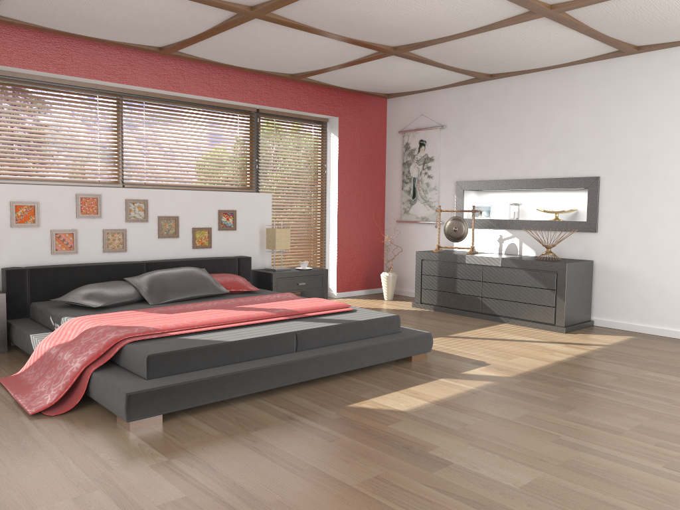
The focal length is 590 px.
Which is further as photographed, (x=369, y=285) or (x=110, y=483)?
(x=369, y=285)

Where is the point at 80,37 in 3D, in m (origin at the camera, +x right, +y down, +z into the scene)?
(-2.04, -1.71, 4.63)

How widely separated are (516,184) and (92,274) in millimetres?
4083

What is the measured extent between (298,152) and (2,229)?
3172mm

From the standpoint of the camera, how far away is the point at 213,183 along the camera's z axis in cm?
595

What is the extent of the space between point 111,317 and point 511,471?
2.57m

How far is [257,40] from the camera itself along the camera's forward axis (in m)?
4.60

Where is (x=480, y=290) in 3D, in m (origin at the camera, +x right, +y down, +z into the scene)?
(1.36, 0.34, 5.72)

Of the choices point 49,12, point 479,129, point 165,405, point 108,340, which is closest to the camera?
point 165,405

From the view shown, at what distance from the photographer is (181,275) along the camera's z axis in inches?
185

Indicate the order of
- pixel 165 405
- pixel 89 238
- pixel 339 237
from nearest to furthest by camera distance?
pixel 165 405 < pixel 89 238 < pixel 339 237

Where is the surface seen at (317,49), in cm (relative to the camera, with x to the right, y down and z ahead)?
(-18, -168, 481)

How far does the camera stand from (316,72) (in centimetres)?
568

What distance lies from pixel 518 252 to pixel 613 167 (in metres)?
1.23

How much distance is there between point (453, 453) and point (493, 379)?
1.22 m

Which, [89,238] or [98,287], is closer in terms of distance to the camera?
[98,287]

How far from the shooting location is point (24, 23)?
4312mm

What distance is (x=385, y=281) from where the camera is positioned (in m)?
6.75

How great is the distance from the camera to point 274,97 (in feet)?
20.3

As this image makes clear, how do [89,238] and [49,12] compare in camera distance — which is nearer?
[49,12]

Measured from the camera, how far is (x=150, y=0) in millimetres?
3756

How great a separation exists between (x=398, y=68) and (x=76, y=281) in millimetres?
3358

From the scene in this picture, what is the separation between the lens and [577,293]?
5.21 meters
